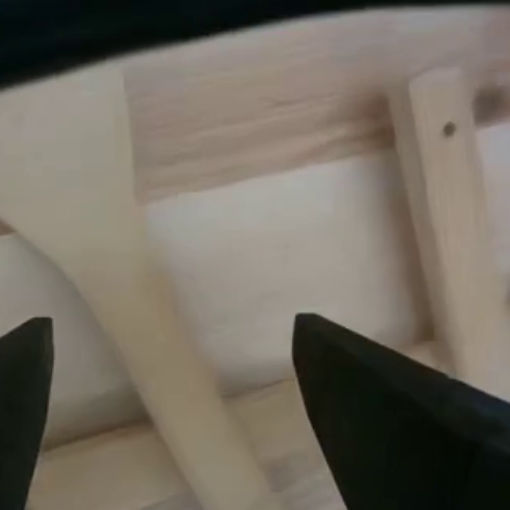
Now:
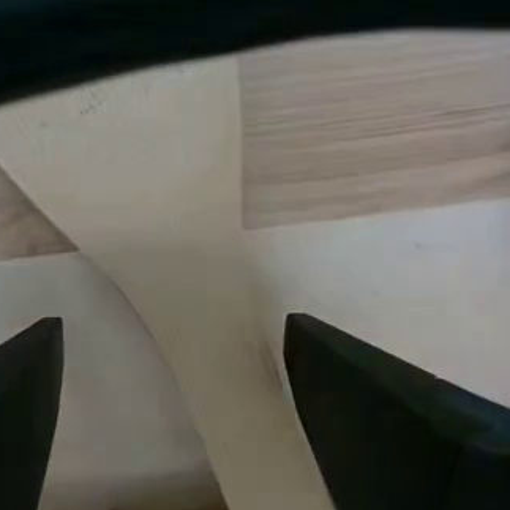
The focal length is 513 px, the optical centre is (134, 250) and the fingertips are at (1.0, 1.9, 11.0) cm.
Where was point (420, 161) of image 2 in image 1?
[264, 140]
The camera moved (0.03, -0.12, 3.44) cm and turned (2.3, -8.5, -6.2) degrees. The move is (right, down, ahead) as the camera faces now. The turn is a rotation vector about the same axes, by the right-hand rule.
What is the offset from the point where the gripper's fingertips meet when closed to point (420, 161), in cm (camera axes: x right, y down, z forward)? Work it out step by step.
Same point in image 1: (264, 140)
Lens distortion: small
With the camera's turn undone = (264, 140) rotated by (-2.3, 8.5, 6.2) degrees = (358, 176)
Disparity in x = 358 - 420 = -62 px
Pixels from centre = 358 - 134 = 224 px
Depth = (focal length · move right - pixels from centre · move ahead) / disparity = (513 · 0.03 - 224 · 3.44) / (-62) = (15.39 - 770.56) / (-62) = -755.17 / (-62) = 12.2 cm
Right of the camera = (x - centre x) · depth / focal length = (420 - 134) · 12.2 / 513 = 6.8 cm
Down from the camera = (y - centre y) · depth / focal length = (161 - 250) · 12.2 / 513 = -2.1 cm
From the fingertips = (right, down, depth) - fingertips = (6.8, -2.1, 12.2) - (1.0, 1.9, 11.0) = (5.8, -4.0, 1.2) cm
Is that point where the fingertips would close? no
